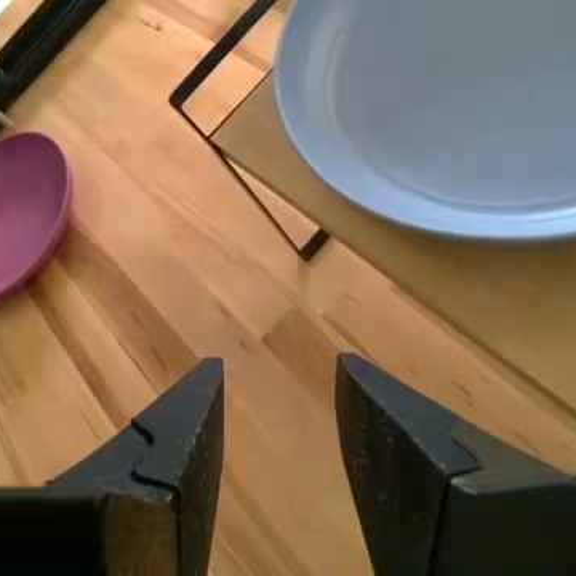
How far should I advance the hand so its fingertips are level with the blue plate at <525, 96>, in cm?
13.5cm
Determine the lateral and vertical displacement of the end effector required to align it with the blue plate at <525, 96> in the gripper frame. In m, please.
right by 0.113m, then up by 0.055m
